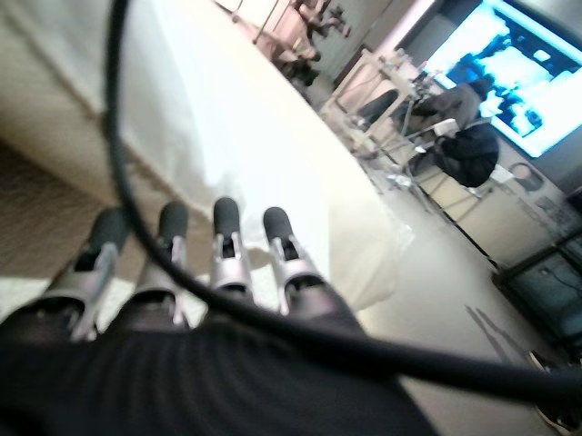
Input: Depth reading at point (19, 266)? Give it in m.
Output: Depth: 0.178 m.
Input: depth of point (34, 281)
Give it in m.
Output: Maybe 0.180 m.
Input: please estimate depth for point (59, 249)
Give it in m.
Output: Point (59, 249) sits about 0.194 m away.
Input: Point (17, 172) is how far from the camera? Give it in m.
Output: Roughly 0.191 m.
